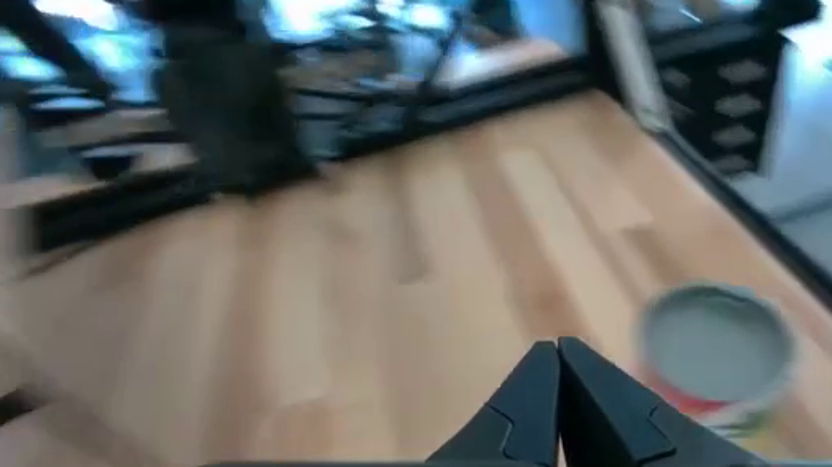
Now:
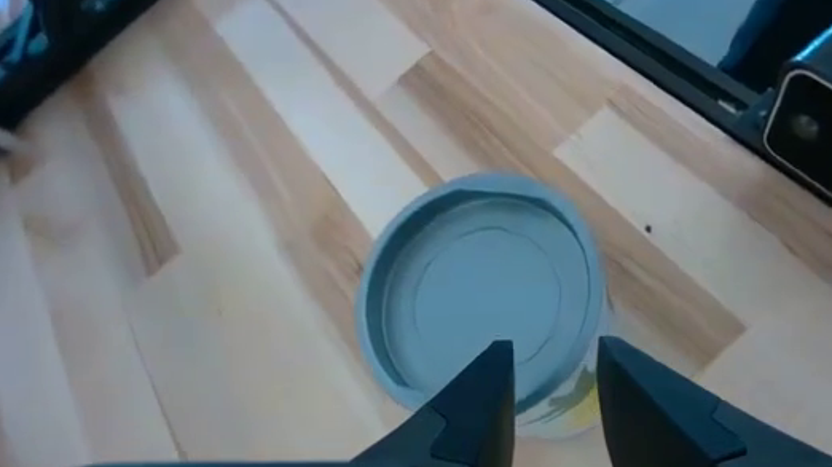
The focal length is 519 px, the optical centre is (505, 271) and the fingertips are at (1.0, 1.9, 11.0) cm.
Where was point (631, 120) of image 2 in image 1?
[794, 313]
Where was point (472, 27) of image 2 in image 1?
[685, 218]
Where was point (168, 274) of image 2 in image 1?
[418, 287]
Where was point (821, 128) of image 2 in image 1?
out of view
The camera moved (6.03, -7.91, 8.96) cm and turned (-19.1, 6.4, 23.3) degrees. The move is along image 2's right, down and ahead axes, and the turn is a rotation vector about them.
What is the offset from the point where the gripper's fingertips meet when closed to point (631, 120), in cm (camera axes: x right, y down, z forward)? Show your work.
In image 1: (794, 313)
Lens distortion: small
With the camera's turn undone = (794, 313) rotated by (19.1, -6.4, -23.3) degrees = (697, 34)
Disparity in y = 34 − 120 = -86 px
Pixels from centre = 34 − 271 = -237 px
Depth = (focal length × move down − pixels from centre × move ahead) / disparity = (519 × (-7.91) − (-237) × 8.96) / (-86) = (-4105.29 − (-2123.52)) / (-86) = -1981.77 / (-86) = 23.0 cm
Right of the camera = (x − centre x) × depth / focal length = (631 − 505) × 23.0 / 519 = 5.6 cm
Down from the camera = (y − centre y) × depth / focal length = (120 − 271) × 23.0 / 519 = -6.7 cm
From the fingertips = (right, down, depth) − fingertips = (5.6, -6.7, 23.0) − (1.0, 1.9, 11.0) = (4.6, -8.6, 12.0) cm
Between the fingers? no
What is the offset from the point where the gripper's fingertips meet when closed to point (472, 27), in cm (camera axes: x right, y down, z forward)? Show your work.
In image 1: (685, 218)
Lens distortion: small
With the camera's turn undone = (685, 218) rotated by (19.1, -6.4, -23.3) degrees = (565, -25)
Disparity in x = 565 − 472 = 93 px
Pixels from centre = 565 − 505 = 60 px
Depth = (focal length × move right − pixels from centre × move ahead) / disparity = (519 × 6.03 − 60 × 8.96) / 93 = (3129.57 − 537.6) / 93 = 2591.97 / 93 = 27.9 cm
Right of the camera = (x − centre x) × depth / focal length = (472 − 505) × 27.9 / 519 = -1.8 cm
Down from the camera = (y − centre y) × depth / focal length = (27 − 271) × 27.9 / 519 = -13.1 cm
From the fingertips = (right, down, depth) − fingertips = (-1.8, -13.1, 27.9) − (1.0, 1.9, 11.0) = (-2.8, -15.0, 16.9) cm
Between the fingers? no
